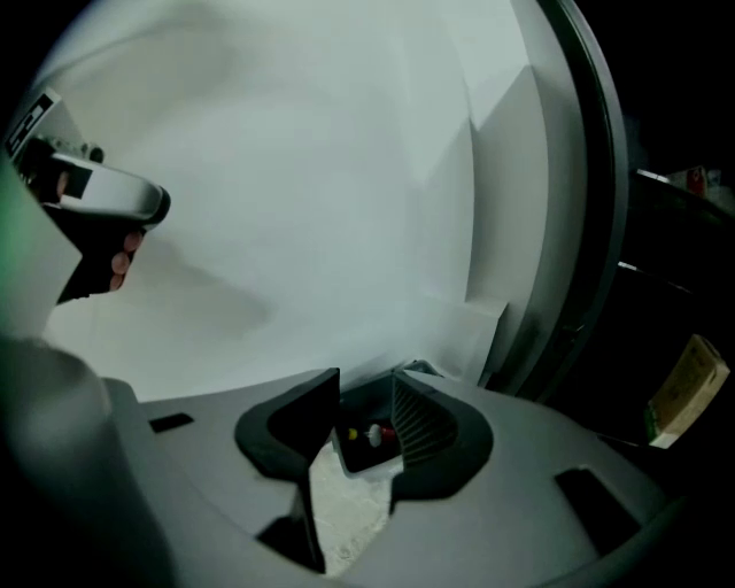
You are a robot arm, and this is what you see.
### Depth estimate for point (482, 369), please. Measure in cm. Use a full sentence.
The range from the camera to point (482, 369) is 43.3 centimeters.

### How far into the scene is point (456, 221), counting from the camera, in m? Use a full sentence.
Along the camera's viewing axis, point (456, 221) is 0.387 meters out.

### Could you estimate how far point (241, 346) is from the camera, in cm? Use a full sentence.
In this image, the depth of point (241, 346) is roughly 26.6 centimeters.

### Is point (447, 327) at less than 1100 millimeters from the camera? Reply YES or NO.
YES

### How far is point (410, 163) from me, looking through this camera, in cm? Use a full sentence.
The distance from the camera to point (410, 163) is 38.4 centimeters.

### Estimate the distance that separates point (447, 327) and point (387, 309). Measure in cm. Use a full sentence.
Going straight from point (447, 327) to point (387, 309) covers 19.7 centimeters.

